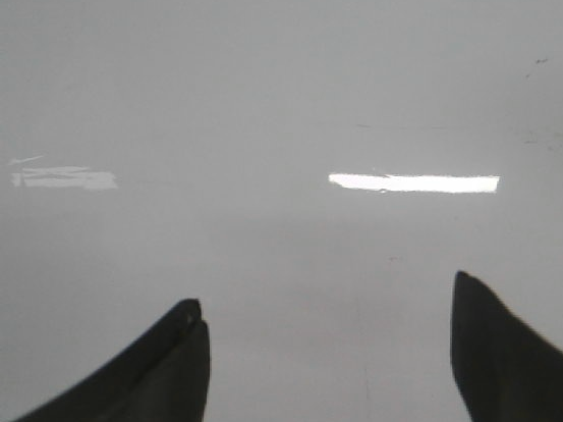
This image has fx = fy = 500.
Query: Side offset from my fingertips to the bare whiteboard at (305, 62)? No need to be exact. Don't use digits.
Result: left by two centimetres
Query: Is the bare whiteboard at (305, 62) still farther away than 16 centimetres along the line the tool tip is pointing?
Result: yes
